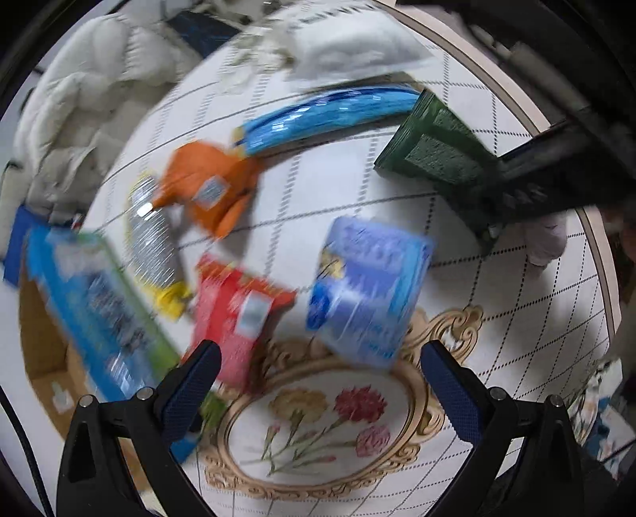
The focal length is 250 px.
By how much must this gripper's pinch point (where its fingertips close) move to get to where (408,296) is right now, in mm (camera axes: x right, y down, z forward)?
(68, -14, 44)

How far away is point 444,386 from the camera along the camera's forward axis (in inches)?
3.35

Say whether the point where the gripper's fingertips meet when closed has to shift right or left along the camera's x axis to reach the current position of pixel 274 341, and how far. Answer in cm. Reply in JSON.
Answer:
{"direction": "left", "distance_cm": 4.2}

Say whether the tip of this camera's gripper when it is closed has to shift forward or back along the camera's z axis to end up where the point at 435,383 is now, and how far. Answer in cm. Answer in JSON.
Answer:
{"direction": "back", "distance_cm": 3.6}

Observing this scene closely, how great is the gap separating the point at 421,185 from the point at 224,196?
0.166m

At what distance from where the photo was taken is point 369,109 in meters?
0.176

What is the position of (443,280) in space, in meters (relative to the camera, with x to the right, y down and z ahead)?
(0.113, 0.011, 0.200)

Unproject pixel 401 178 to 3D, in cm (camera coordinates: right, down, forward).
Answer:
(7.3, -7.9, 19.5)

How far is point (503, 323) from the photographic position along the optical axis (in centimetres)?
19.4

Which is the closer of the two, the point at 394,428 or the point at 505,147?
the point at 505,147

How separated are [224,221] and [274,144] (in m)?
0.079

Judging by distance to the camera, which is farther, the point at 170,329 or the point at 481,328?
the point at 170,329

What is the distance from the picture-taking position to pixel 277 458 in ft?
0.798

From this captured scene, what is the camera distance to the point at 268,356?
0.226 metres

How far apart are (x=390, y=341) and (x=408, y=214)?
0.350ft

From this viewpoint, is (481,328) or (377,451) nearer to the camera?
(481,328)

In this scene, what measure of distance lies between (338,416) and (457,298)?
0.170 meters

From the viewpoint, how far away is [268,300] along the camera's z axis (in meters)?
0.196

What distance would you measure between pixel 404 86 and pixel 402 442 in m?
0.380

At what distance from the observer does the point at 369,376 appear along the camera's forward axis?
21.7 centimetres

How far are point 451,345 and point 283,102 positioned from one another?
0.951ft

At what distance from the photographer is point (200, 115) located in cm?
21.0

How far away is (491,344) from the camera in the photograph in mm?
197

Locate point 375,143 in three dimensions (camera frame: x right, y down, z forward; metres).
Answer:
(0.050, -0.112, 0.195)

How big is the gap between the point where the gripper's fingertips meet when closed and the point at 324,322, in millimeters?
61
